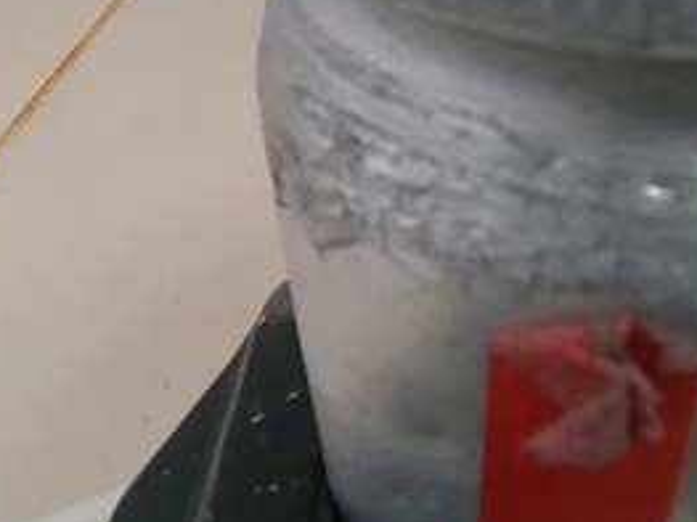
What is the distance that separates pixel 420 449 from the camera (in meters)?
0.06

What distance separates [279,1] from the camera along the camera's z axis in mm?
59

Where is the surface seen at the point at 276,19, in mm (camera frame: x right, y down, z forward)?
(-4, -14, 59)

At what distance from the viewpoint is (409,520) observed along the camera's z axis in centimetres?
6.0

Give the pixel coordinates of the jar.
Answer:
(637, 274)

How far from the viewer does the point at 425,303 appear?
5.5 cm

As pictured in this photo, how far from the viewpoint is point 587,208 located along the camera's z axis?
0.169 ft

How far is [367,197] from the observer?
5.5 cm

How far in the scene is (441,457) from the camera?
57 millimetres

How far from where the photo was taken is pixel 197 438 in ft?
0.23
